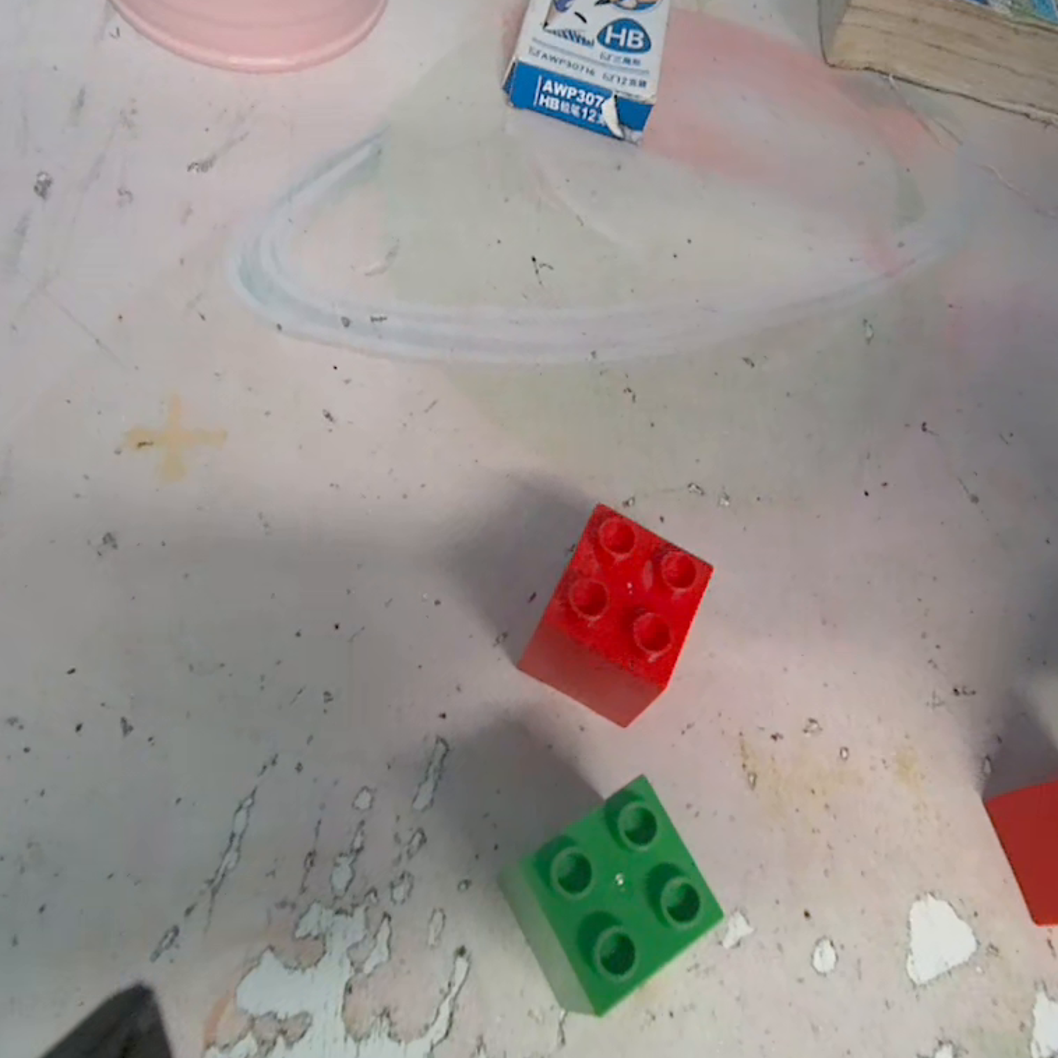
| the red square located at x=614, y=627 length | 4.4 cm |
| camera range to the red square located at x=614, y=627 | 21.5 cm |
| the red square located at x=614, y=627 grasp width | 3.1 cm |
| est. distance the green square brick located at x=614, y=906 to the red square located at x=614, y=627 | 5.4 cm |
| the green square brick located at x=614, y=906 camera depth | 19.0 cm |
